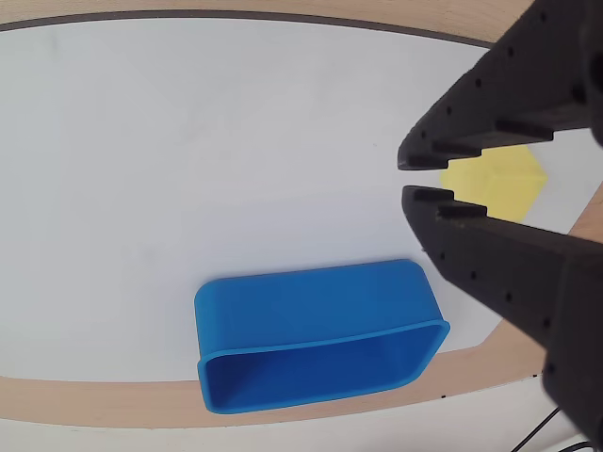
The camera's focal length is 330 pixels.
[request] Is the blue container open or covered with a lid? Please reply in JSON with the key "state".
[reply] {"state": "open"}
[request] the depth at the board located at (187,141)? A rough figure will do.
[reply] I'd estimate 8 inches.
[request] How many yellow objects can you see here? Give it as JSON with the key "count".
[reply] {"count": 1}
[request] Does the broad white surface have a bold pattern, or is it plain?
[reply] The white surface is plain, with no bold pattern on it.
